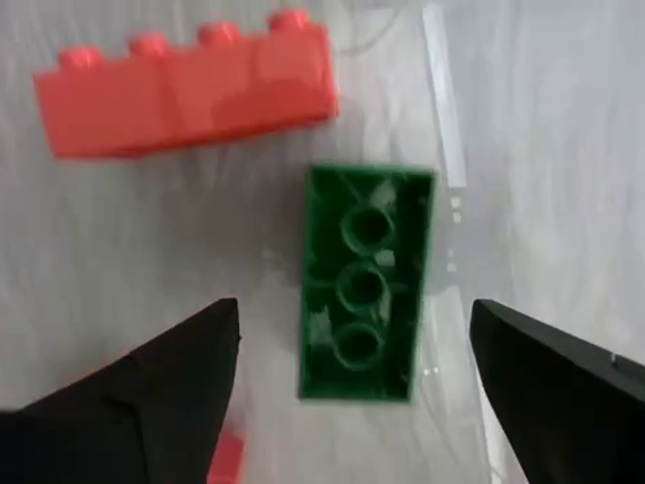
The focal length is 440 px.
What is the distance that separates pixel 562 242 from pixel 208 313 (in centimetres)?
10.9

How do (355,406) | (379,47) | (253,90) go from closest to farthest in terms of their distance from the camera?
(253,90) → (379,47) → (355,406)

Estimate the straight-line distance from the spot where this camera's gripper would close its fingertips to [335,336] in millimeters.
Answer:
10

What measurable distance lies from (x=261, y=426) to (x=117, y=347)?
0.179 feet

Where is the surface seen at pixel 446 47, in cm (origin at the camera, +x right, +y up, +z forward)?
(3.5, 5.5, 12.3)

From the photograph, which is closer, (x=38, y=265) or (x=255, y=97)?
(x=255, y=97)

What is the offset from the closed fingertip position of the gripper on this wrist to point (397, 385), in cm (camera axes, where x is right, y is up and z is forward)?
(1.2, -2.1, 1.2)

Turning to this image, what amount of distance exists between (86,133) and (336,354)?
8.0 cm

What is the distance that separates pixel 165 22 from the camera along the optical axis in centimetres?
11.9

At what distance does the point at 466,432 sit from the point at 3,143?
6.83 inches

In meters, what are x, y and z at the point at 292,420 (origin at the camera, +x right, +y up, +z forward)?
(-0.010, -0.060, 0.147)

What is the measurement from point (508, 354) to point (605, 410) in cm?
2.5

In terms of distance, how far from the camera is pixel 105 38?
0.391 ft

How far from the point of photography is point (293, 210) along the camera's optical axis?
131 mm

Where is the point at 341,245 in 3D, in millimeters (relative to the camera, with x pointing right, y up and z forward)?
(5, -1, 113)

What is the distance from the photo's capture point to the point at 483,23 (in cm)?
12.2

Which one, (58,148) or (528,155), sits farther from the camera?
(528,155)

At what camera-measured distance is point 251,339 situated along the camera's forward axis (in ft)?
0.460

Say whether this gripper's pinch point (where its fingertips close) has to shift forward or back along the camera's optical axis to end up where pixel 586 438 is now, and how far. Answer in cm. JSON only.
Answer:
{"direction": "back", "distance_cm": 4.1}

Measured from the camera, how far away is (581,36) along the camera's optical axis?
12.3cm

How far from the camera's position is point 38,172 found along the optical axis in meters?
0.127

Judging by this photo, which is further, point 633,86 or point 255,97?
point 633,86

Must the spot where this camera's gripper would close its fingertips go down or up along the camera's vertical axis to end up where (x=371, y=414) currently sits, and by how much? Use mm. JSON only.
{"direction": "down", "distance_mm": 40}

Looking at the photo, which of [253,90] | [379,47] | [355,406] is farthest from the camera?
[355,406]

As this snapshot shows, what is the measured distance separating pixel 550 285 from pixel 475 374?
0.123ft

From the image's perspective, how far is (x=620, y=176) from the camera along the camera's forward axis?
5.21 inches

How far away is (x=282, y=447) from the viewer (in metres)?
0.150
